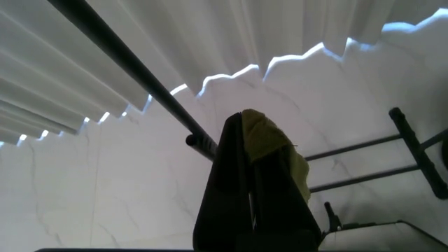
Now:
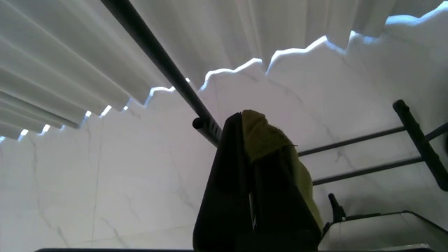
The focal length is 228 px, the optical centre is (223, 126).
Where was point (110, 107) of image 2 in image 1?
[108, 113]
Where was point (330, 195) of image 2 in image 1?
[326, 204]
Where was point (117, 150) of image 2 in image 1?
[116, 156]
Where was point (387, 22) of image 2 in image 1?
[383, 30]
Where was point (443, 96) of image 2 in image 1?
[439, 104]
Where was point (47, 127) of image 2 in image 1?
[46, 132]
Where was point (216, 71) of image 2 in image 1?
[214, 76]
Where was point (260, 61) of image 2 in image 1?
[257, 67]
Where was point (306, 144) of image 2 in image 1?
[303, 151]
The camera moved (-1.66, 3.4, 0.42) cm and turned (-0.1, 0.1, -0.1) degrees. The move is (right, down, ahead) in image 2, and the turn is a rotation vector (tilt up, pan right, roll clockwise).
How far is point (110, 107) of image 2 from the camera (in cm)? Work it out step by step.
Same point in image 1: (108, 113)
Lens distortion: small
With the camera's turn undone = (108, 113) rotated by (0.1, -0.1, 0.1) degrees = (108, 112)
Shift in y = 112 - 107 = 5 px, too small to triangulate
Depth ≈ 151.5 cm
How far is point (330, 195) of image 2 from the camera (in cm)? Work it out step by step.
Same point in image 1: (326, 204)
Lens distortion: small
With the camera's turn undone = (326, 204) rotated by (0.1, -0.1, 0.1) degrees = (325, 204)
Shift in y = 204 - 195 = 9 px, too small to triangulate
Depth ≈ 98.3 cm
